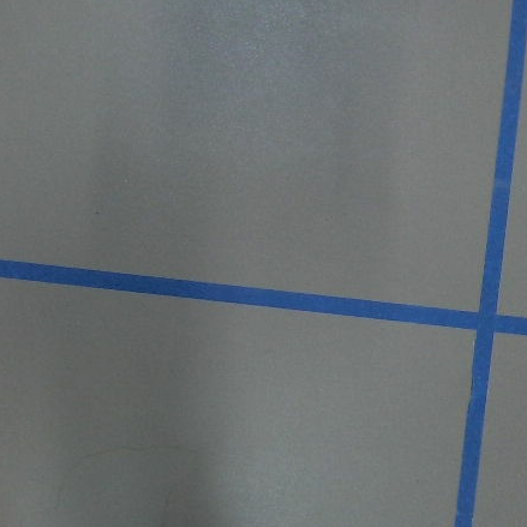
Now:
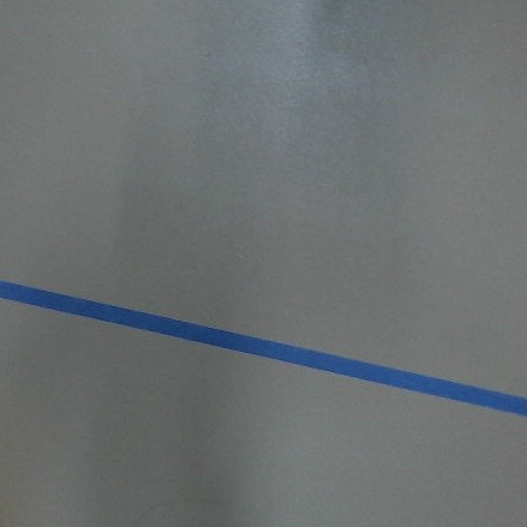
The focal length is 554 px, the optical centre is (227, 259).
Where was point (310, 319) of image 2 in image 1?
[225, 251]
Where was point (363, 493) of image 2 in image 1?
[294, 419]
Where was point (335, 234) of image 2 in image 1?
[243, 161]
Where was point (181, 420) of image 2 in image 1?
[104, 366]
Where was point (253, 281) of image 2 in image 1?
[164, 217]
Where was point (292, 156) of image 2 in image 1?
[191, 83]
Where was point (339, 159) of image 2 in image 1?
[240, 81]
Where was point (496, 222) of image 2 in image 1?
[407, 133]
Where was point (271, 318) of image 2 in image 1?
[186, 254]
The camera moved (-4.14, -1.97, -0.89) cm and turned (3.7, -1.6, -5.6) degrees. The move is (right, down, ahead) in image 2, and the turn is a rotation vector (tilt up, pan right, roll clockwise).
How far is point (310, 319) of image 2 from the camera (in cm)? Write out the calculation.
Same point in image 1: (225, 251)
Lens distortion: small
Without the rotation = (225, 251) rotated by (-3.7, 1.6, 5.6) degrees = (240, 287)
Disparity in x = 240 − 310 = -70 px
Pixels from centre = 240 − 227 = 13 px
Depth = (focal length × move right − pixels from centre × move ahead) / disparity = (554 × (-4.14) − 13 × (-0.89)) / (-70) = (-2293.56 − (-11.57)) / (-70) = -2281.99 / (-70) = 32.6 cm
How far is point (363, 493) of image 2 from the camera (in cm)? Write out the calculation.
Same point in image 1: (294, 419)
Lens distortion: small
Without the rotation = (294, 419) rotated by (-3.7, 1.6, 5.6) degrees = (293, 466)
Disparity in x = 293 − 363 = -70 px
Pixels from centre = 293 − 227 = 66 px
Depth = (focal length × move right − pixels from centre × move ahead) / disparity = (554 × (-4.14) − 66 × (-0.89)) / (-70) = (-2293.56 − (-58.74)) / (-70) = -2234.82 / (-70) = 31.9 cm
